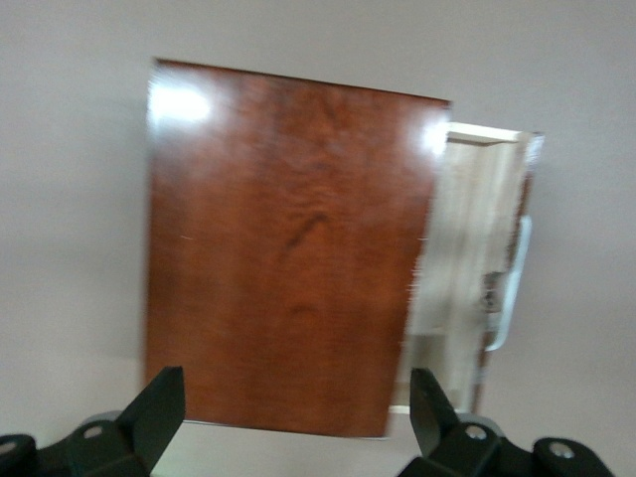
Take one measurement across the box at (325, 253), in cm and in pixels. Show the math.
Physical size ≈ 33.8 cm
Edge pixels: (300, 432), (349, 86)
Size in the image = sqrt((349 - 300)^2 + (432 - 86)^2) = 349 px
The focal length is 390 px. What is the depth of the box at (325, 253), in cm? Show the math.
Distance from the camera = focal length * physical size / size in the image = 390 * 33.8 / 349 = 37.8 cm
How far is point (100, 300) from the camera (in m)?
0.581
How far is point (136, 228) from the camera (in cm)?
56.1
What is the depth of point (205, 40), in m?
0.513
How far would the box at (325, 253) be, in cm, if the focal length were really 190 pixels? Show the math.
Distance from the camera = focal length * physical size / size in the image = 190 * 33.8 / 349 = 18.4 cm
